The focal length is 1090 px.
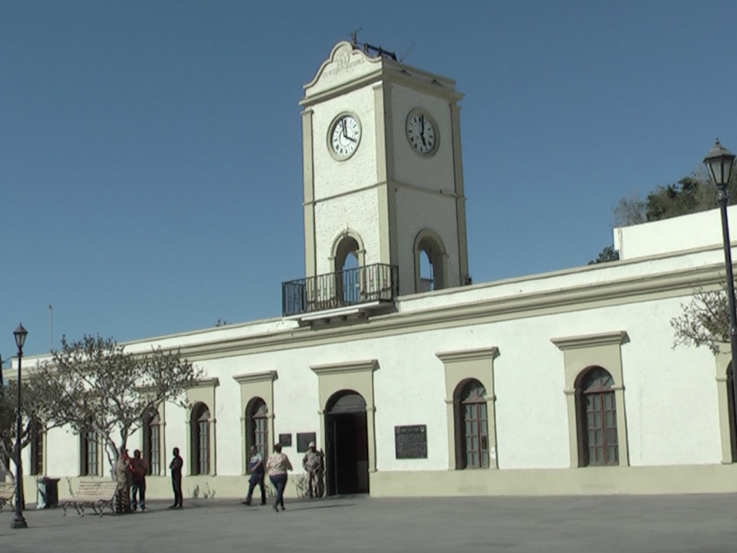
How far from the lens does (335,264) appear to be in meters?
30.6

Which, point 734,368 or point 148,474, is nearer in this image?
point 734,368

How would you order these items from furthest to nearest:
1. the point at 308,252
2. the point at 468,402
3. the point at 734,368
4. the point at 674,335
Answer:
the point at 308,252
the point at 468,402
the point at 674,335
the point at 734,368

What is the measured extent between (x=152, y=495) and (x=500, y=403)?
13.2m

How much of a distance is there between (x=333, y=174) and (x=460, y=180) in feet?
12.3

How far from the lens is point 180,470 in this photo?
26.9m

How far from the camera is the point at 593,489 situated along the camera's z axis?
23672 millimetres

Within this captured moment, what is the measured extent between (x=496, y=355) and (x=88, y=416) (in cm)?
1084

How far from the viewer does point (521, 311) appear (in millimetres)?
25281

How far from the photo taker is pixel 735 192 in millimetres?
46469

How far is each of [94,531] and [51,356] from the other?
19.9 m

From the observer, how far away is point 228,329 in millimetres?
32375

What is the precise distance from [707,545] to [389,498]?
1447 centimetres

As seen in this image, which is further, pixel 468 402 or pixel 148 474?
pixel 148 474

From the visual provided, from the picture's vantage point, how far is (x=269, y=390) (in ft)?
101

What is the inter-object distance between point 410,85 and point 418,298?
6.61 m

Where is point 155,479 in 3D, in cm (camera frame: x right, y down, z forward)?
(-657, 625, 3369)

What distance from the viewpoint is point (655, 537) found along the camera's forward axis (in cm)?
1412

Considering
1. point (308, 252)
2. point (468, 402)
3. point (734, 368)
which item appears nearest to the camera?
point (734, 368)

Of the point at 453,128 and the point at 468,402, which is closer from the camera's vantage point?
the point at 468,402

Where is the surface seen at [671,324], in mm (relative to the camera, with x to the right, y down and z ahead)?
(6194, 990, 22391)

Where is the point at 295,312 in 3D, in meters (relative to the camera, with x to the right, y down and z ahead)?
(-2.01, 1.00, 30.05)

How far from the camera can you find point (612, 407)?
23.9m
